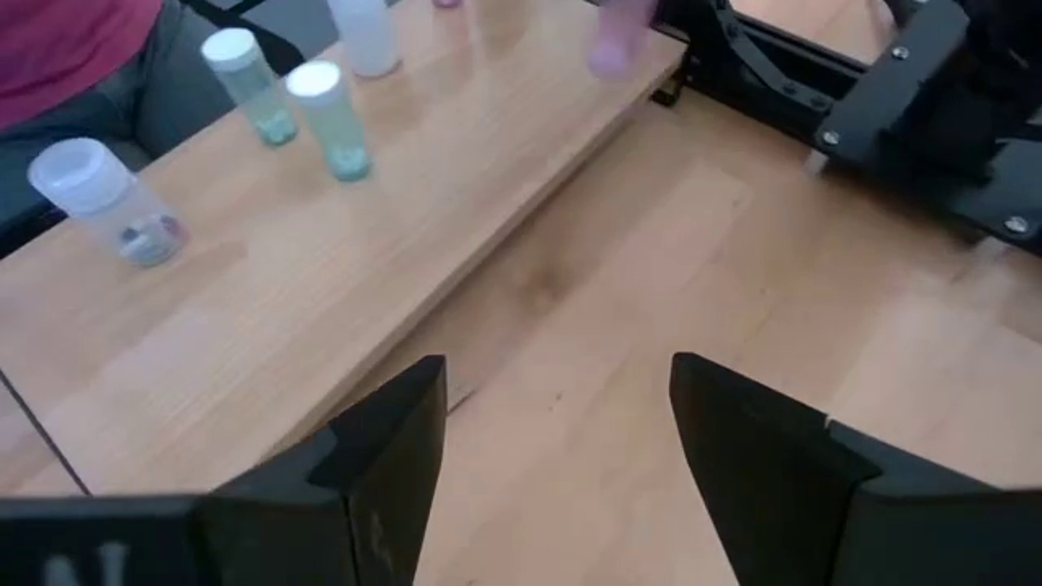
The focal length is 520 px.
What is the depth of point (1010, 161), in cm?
30.9
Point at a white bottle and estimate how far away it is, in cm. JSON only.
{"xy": [375, 51], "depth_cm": 33.0}
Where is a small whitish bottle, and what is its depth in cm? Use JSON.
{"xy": [316, 87], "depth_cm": 24.7}
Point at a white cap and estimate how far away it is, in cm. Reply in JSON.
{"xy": [230, 48], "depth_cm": 26.8}
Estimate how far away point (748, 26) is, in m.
0.390
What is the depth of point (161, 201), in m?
0.297
